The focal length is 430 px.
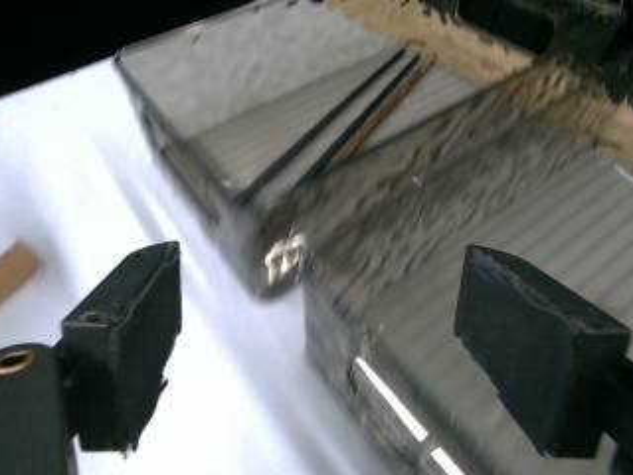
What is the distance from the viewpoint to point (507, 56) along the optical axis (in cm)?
32.9

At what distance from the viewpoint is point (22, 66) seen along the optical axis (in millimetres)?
489

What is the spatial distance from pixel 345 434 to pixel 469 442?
2.05 inches

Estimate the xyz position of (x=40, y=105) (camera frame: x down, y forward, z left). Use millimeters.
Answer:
(-110, 338, 231)

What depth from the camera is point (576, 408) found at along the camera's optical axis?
2.84 inches

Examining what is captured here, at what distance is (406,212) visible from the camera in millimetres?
188

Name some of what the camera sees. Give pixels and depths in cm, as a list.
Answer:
- chopsticks (353, 127): 31.3 cm

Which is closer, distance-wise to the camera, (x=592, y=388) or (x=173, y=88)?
(x=592, y=388)

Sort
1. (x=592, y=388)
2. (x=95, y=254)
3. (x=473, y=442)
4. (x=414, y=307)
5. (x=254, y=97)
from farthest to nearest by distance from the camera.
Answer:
(x=254, y=97)
(x=95, y=254)
(x=414, y=307)
(x=473, y=442)
(x=592, y=388)

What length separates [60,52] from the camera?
506mm

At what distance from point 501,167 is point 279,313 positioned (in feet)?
0.442

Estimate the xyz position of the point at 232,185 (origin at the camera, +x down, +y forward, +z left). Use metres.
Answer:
(-0.035, 0.281, 0.056)

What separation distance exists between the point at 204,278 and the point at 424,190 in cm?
12.8

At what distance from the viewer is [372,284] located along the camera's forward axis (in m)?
0.216

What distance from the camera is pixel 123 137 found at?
31.4 centimetres

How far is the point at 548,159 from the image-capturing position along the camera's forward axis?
0.264 metres

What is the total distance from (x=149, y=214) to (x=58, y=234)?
0.058 m

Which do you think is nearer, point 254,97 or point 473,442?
point 473,442
